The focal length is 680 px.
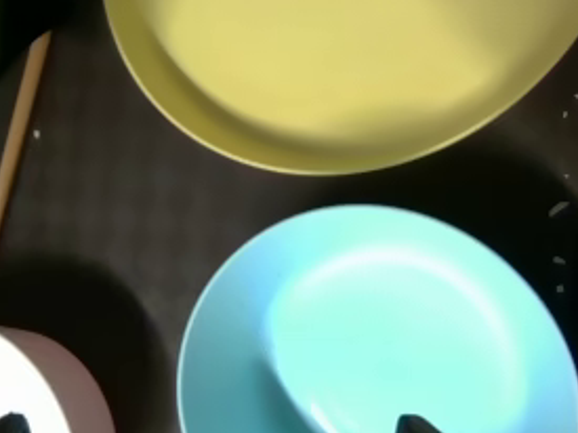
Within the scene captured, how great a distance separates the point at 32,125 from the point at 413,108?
16.6 cm

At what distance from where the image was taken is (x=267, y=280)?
0.235 meters

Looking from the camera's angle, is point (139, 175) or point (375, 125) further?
point (139, 175)

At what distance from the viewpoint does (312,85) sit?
0.258 meters

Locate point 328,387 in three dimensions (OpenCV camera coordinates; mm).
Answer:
(14, 63, 253)

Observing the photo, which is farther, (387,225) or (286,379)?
(286,379)

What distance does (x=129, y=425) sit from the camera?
0.916 feet

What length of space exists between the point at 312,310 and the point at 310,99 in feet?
0.256

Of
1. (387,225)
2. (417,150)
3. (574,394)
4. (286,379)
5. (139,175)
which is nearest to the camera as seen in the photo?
(574,394)

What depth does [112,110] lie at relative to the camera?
0.285 m

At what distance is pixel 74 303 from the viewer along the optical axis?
0.288 metres

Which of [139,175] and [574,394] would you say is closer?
[574,394]

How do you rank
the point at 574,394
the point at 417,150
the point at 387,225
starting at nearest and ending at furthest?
the point at 574,394 < the point at 387,225 < the point at 417,150

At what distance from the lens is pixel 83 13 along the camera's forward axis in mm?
290

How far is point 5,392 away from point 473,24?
0.796 ft

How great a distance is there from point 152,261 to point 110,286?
2.3cm

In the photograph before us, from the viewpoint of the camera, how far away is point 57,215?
0.291 metres

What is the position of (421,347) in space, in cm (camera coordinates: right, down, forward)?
(4.5, 4.6, 24.3)

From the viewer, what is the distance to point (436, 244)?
0.713ft

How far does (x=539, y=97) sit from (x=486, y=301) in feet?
0.230

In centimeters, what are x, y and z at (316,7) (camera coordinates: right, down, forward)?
(0.9, -7.8, 25.9)

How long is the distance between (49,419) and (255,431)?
102mm

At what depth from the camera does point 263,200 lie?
264 mm
